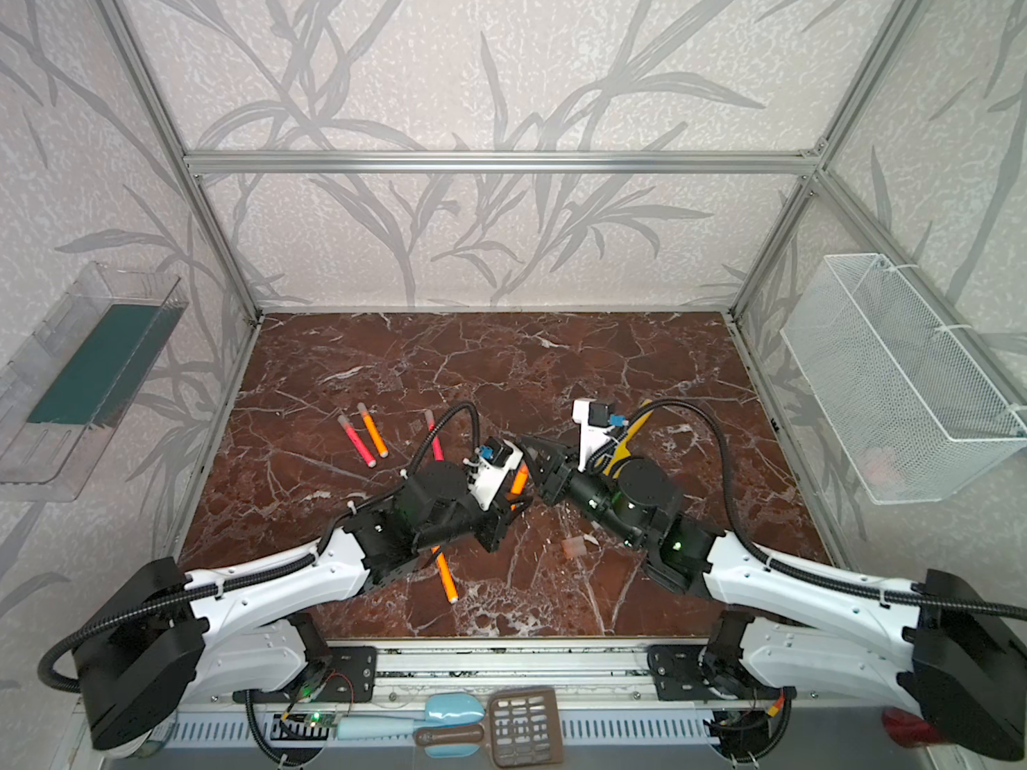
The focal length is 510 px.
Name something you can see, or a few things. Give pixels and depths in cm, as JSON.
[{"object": "orange pen beside red", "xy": [363, 408], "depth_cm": 105.1}, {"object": "clear pen cap pair", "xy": [574, 547], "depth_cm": 86.8}, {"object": "brown slotted spatula", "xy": [522, 728], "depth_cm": 71.5}, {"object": "green circuit board", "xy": [287, 726], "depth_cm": 73.3}, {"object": "clear pen cap pair", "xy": [572, 549], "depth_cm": 86.9}, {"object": "white wire mesh basket", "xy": [919, 413], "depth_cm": 63.4}]
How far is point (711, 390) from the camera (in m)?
1.095
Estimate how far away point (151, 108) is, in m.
0.866
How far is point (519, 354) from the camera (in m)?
1.158
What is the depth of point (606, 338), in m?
1.195
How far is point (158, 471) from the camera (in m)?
0.921
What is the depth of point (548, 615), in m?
0.811
